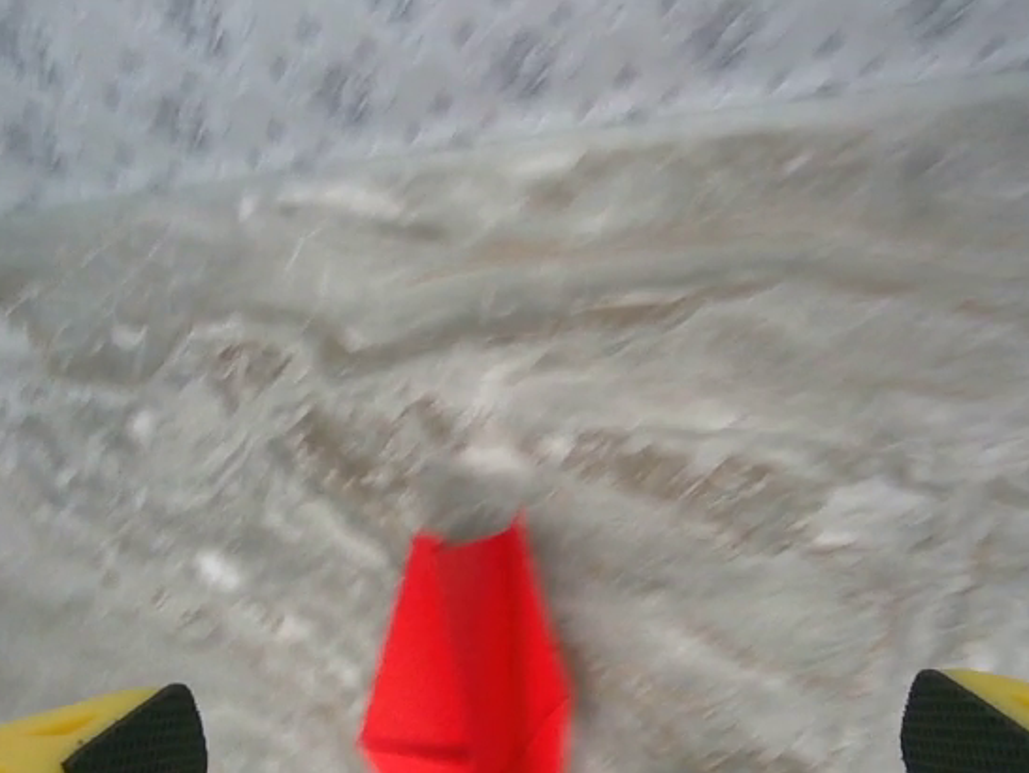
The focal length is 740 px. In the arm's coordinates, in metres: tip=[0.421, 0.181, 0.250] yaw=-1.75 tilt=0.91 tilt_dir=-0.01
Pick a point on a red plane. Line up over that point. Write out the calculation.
Red plane: pixel (472, 707)
Going straight down, the gripper lands at: (674, 764)
Offset right in the picture ≈ -0.081 m
Offset up in the picture ≈ 0.023 m
Picture right, in the arm's axes = (cos(yaw), sin(yaw)) = (cos(-1.75), sin(-1.75)) = (-0.178, -0.984)
Picture up, in the arm's axes = (-sin(yaw), cos(yaw)) = (0.984, -0.178)
Move = offset right × picture right + offset up × picture up = -0.081 × (-0.178, -0.984) + 0.023 × (0.984, -0.178) = (0.037, 0.076) m
Goal = tip + move = (0.421, 0.181) + (0.037, 0.076) = (0.458, 0.257) m
Distance to move = √(0.037² + 0.076²) = 0.085 m
Lined up already (within 0.02 m)? 0.085 ≥ 0.02, so no
